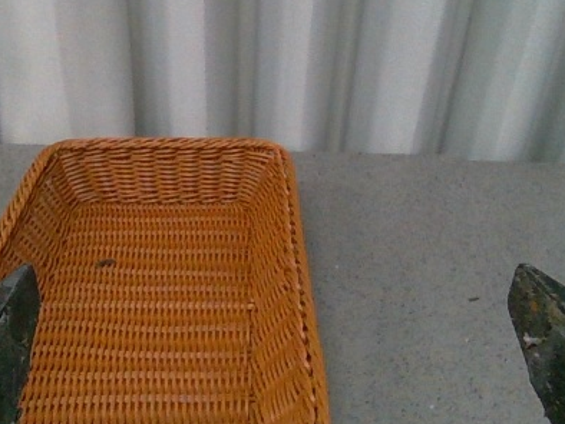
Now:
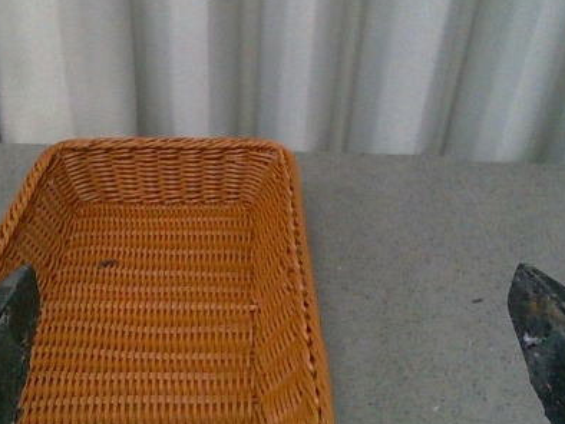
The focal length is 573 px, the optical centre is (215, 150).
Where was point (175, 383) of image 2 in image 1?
[173, 382]
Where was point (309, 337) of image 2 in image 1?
[305, 335]
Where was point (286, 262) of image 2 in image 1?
[282, 261]
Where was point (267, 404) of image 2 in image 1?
[264, 403]
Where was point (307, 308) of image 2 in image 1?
[304, 307]
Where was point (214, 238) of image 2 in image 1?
[211, 238]
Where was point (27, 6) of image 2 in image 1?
[25, 7]
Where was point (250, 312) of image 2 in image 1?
[247, 312]
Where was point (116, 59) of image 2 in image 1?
[114, 59]
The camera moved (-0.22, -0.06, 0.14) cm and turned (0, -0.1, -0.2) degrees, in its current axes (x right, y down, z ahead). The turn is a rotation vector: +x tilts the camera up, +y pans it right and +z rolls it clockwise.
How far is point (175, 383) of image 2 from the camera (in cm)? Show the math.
Match in image 1: (173, 382)
Lens distortion: small
Without the rotation = (173, 382) rotated by (0, 0.1, 0.2) degrees = (173, 382)
Parallax in x = 173 - 175 = -2 px, too small to triangulate
Depth by eye ≈ 39.0 cm
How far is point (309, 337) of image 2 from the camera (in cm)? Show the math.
Match in image 1: (305, 335)
Lens distortion: small
Without the rotation = (305, 335) rotated by (0, 0.1, 0.2) degrees = (305, 335)
Parallax in x = 305 - 309 = -4 px, too small to triangulate
Depth by eye ≈ 36.0 cm
